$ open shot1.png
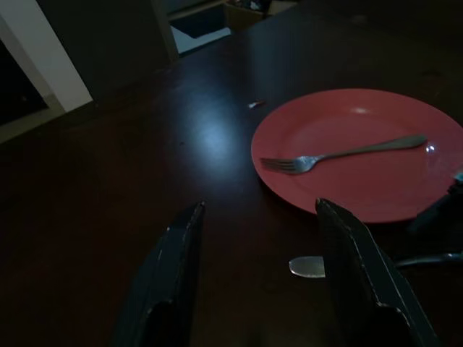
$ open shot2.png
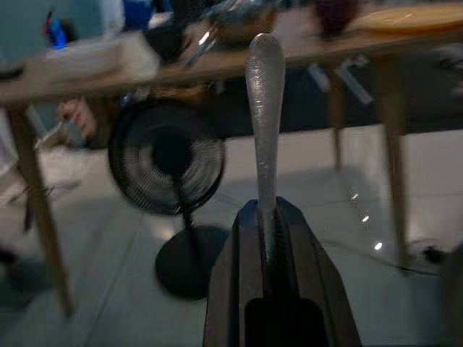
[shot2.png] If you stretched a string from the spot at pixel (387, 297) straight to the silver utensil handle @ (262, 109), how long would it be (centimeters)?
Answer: 102.4 cm
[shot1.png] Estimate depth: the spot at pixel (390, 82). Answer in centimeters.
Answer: 40.0 cm
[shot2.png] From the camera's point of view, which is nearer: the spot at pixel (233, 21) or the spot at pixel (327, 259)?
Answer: the spot at pixel (327, 259)
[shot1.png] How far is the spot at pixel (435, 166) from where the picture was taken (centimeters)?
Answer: 27.4 cm
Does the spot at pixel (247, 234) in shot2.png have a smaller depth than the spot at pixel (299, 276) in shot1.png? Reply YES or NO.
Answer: YES
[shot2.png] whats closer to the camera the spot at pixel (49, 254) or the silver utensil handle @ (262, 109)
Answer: the silver utensil handle @ (262, 109)
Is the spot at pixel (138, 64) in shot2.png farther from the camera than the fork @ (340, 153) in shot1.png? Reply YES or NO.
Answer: YES
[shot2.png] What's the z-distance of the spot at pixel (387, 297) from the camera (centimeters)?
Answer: 91.1 cm
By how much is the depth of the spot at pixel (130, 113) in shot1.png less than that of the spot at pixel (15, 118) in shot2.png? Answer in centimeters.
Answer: 23.9 cm
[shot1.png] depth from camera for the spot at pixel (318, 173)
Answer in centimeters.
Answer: 30.0 cm
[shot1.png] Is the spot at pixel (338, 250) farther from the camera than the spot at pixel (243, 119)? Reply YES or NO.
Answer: NO
